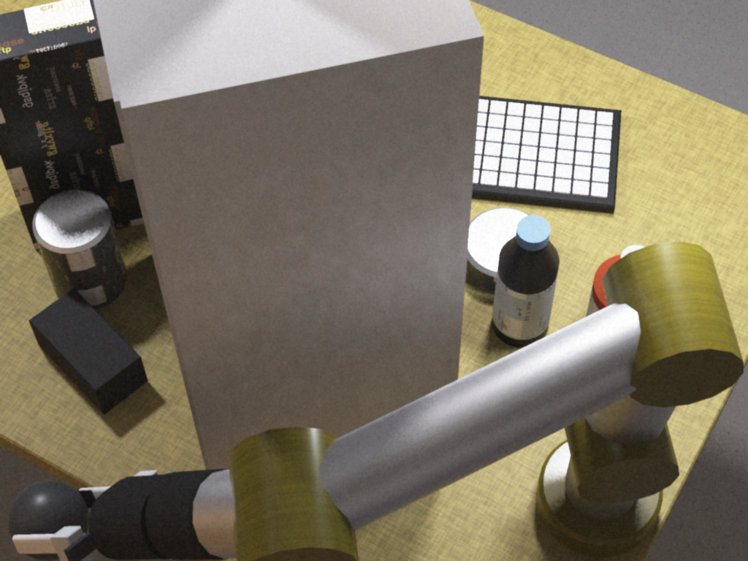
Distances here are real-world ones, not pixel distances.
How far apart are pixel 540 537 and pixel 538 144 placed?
17.19 inches

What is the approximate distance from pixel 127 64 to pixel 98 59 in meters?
0.43

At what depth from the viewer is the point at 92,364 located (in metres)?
1.37

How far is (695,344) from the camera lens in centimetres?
102.4

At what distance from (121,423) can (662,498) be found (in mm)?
506

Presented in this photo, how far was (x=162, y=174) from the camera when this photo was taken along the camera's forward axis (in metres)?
0.93

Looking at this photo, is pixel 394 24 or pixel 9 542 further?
pixel 9 542

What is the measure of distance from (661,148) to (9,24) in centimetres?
68.7

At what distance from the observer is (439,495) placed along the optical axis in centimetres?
134.6

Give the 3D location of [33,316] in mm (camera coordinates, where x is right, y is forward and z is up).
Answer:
(-324, 1399, -34)

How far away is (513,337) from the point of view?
1416 mm

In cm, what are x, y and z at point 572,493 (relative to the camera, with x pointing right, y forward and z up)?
(17.4, 129.0, -18.7)

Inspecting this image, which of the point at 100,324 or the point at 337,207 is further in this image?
the point at 100,324

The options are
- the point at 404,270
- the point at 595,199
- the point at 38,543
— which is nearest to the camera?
the point at 404,270

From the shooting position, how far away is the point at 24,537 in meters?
1.19

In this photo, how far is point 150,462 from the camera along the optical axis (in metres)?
1.37

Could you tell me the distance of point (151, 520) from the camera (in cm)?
109.5
